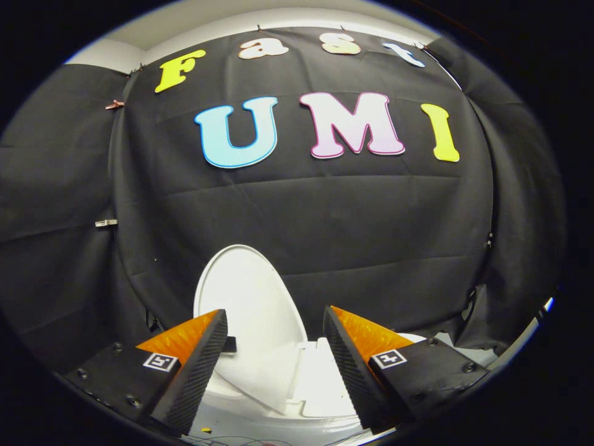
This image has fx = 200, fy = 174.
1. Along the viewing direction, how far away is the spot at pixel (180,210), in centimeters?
Estimated at 71.8 centimeters.
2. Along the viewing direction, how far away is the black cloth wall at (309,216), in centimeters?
Estimated at 73.5 centimeters.
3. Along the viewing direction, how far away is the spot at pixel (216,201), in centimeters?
Estimated at 71.9 centimeters.
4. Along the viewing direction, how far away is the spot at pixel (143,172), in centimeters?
Estimated at 68.8 centimeters.
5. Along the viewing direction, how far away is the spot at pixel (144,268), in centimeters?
Estimated at 73.2 centimeters.
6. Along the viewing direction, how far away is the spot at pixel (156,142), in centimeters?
Estimated at 67.0 centimeters.
